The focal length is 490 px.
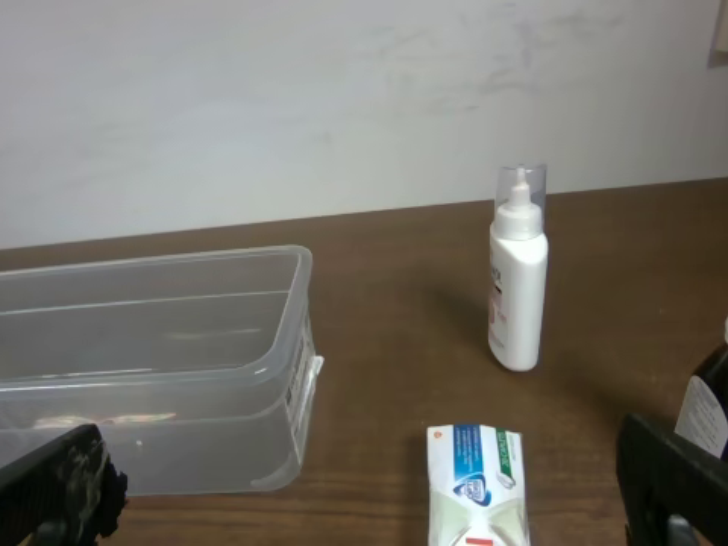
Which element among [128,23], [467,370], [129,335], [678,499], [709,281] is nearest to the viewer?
[678,499]

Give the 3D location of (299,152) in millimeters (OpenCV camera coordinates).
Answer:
(-78, -146, 591)

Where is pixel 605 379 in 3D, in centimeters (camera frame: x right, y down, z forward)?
(16.1, 7.1, 33.3)

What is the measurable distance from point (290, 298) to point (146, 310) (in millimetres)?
150

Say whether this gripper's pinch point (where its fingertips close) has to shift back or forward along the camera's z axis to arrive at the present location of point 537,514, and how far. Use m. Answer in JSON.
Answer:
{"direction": "forward", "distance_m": 0.163}

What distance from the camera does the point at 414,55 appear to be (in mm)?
535

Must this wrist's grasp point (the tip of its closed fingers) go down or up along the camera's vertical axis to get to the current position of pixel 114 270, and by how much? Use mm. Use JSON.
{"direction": "up", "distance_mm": 36}

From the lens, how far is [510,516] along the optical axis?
0.224 m

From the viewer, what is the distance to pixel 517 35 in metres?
0.523

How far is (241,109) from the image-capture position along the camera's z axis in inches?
22.37

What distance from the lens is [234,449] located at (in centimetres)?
26.5

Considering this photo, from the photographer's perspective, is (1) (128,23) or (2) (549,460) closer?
(2) (549,460)

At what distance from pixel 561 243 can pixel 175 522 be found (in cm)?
41.5

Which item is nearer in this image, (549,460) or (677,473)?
(677,473)

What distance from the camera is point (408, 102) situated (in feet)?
1.834

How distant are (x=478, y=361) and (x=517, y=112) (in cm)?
32.8

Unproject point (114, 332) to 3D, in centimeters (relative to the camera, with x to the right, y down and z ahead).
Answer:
(-19.8, 4.8, 38.1)

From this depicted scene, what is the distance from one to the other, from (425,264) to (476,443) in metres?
0.253

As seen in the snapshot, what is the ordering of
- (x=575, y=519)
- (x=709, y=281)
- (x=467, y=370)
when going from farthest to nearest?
(x=709, y=281) → (x=467, y=370) → (x=575, y=519)

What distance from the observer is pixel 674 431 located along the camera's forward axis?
0.963 ft

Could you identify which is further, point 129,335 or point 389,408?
point 129,335

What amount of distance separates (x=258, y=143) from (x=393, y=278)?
24.9 cm

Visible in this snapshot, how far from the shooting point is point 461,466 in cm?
24.8

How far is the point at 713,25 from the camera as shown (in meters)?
0.511

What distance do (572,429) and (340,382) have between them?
155 mm

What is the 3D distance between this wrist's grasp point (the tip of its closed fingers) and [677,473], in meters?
0.056

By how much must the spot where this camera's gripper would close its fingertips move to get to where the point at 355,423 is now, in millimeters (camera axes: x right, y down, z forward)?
(-1, 65, 229)
